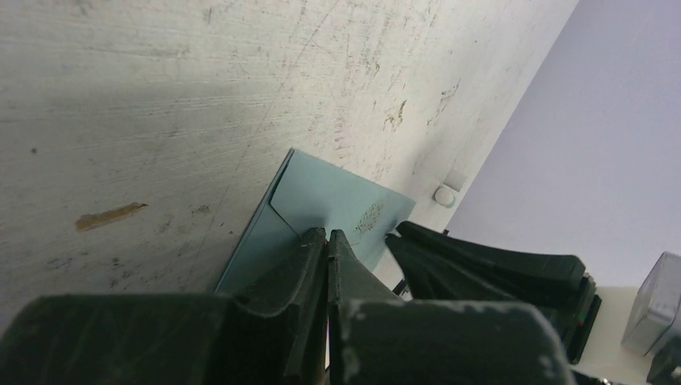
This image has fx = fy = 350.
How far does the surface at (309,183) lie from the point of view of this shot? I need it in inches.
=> About 4.9 in.
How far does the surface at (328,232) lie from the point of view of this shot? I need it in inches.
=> About 6.4 in.
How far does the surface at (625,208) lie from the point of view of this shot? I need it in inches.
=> About 25.7 in.
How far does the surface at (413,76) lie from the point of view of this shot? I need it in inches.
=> About 5.9 in.
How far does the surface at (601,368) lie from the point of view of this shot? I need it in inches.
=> About 7.2 in.
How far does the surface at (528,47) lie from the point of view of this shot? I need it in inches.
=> About 15.1 in.
